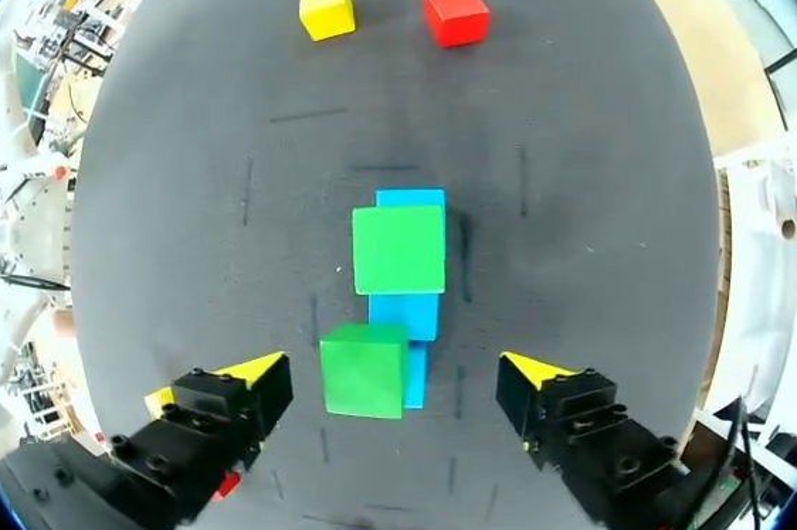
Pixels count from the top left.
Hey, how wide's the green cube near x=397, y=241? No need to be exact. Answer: 30 mm
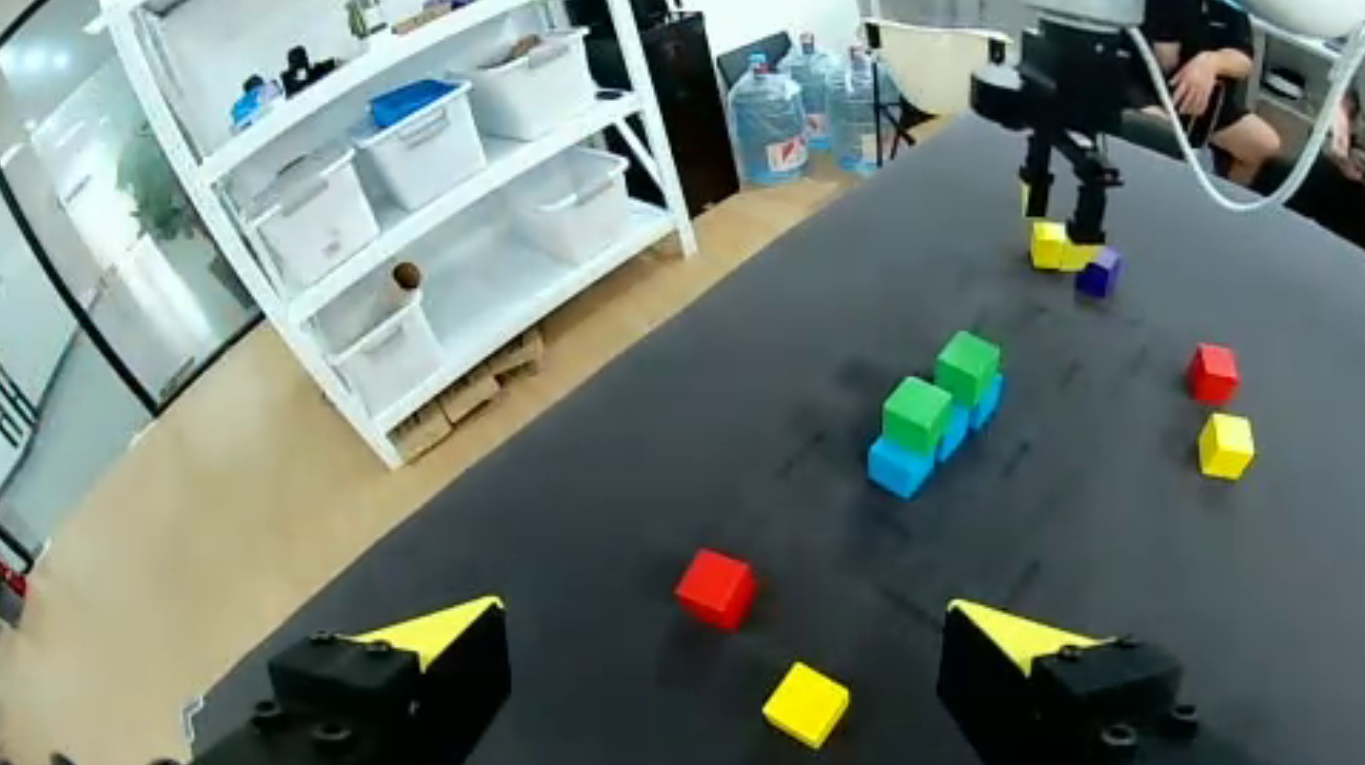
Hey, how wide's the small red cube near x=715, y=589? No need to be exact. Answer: 38 mm
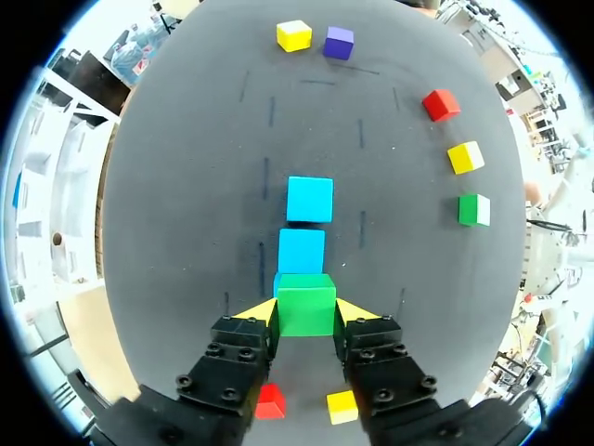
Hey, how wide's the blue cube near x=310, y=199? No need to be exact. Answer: 30 mm
